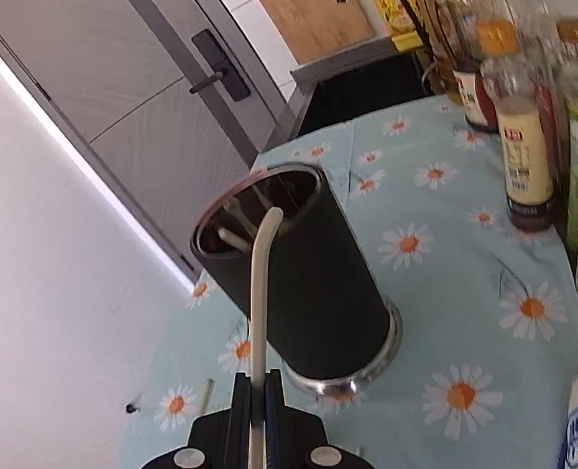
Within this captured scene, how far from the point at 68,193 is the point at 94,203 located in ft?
0.46

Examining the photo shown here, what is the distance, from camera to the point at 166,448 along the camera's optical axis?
0.33m

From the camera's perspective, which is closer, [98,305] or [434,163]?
[434,163]

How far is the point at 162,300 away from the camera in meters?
1.80

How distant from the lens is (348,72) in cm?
103.1

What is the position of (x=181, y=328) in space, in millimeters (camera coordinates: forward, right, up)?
(478, -141, -122)

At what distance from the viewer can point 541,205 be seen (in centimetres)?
30.4

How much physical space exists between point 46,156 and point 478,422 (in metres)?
1.71

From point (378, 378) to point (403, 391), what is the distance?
0.03 metres

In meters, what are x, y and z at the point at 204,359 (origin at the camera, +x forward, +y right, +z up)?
(0.410, -0.095, -0.142)

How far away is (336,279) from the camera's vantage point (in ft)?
0.83

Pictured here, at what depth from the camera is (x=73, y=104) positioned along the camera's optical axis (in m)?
1.34

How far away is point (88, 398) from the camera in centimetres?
129.8

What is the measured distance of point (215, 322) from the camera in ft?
1.49

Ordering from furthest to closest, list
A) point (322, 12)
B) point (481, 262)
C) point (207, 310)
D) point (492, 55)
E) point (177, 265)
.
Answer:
1. point (177, 265)
2. point (322, 12)
3. point (207, 310)
4. point (481, 262)
5. point (492, 55)

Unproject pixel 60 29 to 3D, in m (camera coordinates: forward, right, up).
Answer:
(1.117, -0.831, 0.828)

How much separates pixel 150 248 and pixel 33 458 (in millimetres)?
1129

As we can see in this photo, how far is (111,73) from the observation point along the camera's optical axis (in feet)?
4.10

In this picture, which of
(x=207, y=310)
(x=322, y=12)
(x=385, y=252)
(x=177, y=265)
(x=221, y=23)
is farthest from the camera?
(x=177, y=265)

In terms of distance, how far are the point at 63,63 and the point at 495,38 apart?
1.52 metres

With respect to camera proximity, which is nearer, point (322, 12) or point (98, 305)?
point (322, 12)

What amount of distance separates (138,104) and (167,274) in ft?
2.94

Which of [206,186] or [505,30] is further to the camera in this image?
[206,186]
